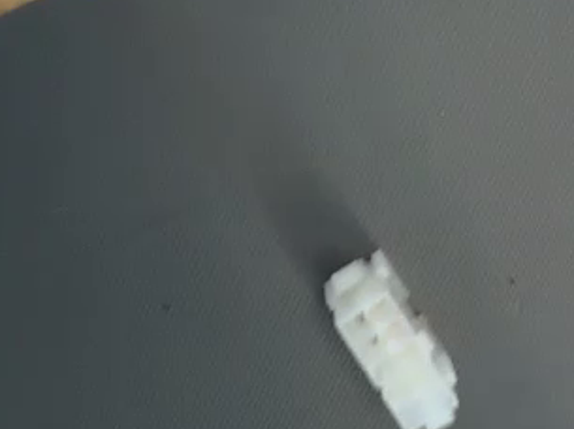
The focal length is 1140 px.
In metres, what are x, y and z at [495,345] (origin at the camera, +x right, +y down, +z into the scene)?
(0.037, 0.023, 0.200)

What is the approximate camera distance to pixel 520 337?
0.200 m

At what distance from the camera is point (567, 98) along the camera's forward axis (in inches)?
7.55

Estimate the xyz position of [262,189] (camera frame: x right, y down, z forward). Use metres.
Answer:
(-0.004, -0.004, 0.196)

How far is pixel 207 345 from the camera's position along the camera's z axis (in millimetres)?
202

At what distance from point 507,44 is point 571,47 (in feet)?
0.035

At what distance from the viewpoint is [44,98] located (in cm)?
19.4

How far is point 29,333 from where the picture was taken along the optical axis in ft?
0.663

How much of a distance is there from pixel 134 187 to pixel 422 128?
5.0 centimetres

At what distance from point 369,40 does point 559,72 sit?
3.2cm

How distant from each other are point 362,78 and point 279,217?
0.027m

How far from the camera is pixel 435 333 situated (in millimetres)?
200

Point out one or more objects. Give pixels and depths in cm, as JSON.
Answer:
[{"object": "white terminal", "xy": [390, 347], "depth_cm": 18.9}]

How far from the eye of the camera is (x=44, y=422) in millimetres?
205

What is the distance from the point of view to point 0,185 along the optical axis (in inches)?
7.76
